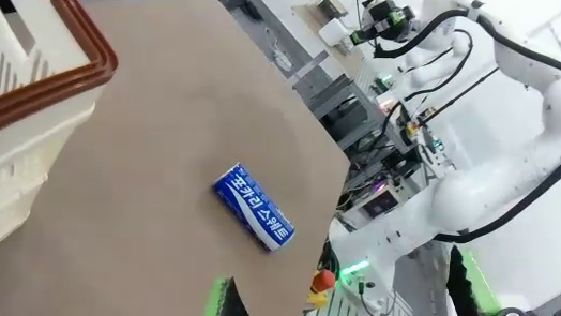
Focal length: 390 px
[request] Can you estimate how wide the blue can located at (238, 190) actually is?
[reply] 5.2 cm.
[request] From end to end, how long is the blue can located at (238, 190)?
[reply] 13.0 cm.
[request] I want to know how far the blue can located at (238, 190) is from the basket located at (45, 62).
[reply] 33.9 cm.
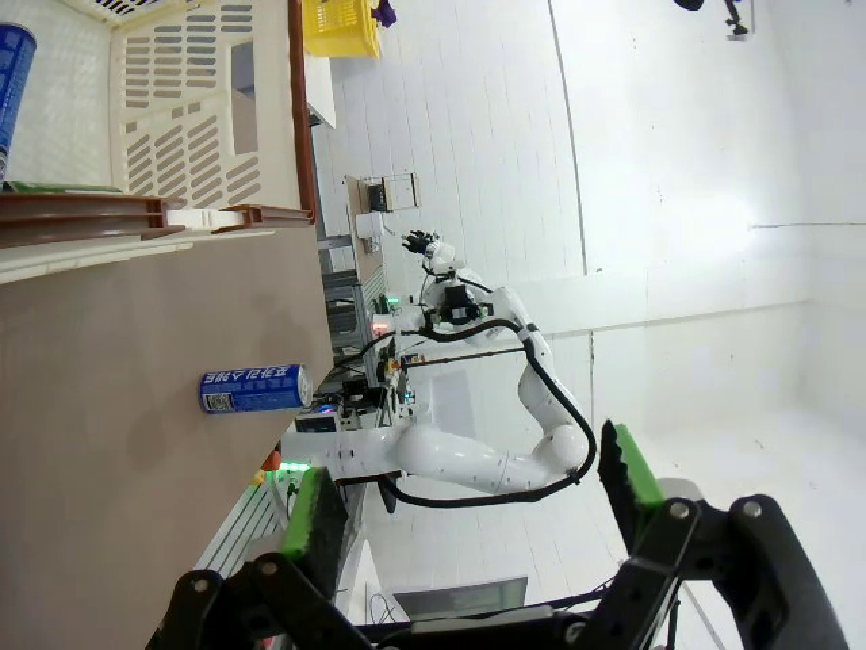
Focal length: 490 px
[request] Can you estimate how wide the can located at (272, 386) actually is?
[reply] 4.9 cm.
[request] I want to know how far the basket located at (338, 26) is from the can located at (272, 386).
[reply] 93.8 cm.
